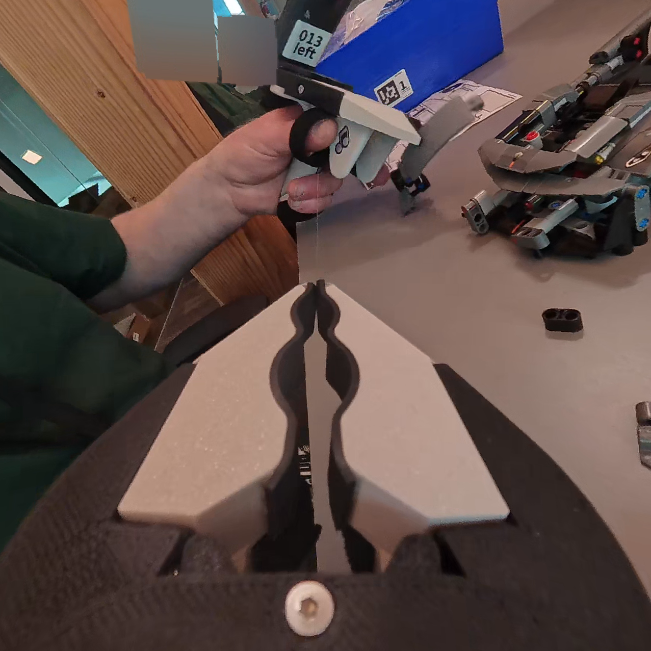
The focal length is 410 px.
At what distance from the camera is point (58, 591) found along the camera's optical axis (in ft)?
0.175

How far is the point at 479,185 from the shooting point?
1.031 feet

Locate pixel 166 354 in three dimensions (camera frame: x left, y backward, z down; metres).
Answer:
(0.281, -0.722, 0.051)

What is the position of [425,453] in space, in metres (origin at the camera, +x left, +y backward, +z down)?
(-0.018, -0.074, 0.023)

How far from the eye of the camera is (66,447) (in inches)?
11.18

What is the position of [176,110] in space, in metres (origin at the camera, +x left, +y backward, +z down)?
(0.244, -0.662, -0.351)

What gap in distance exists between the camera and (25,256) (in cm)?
36.3

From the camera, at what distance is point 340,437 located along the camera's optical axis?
0.077 metres

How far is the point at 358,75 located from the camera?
481 millimetres

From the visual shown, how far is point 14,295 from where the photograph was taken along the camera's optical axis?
308mm

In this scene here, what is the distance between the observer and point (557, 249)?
22.3cm

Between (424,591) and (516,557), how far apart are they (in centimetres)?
1.7

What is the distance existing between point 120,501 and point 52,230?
1.340 ft

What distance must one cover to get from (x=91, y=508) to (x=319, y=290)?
84mm

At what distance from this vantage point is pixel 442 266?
27.1cm
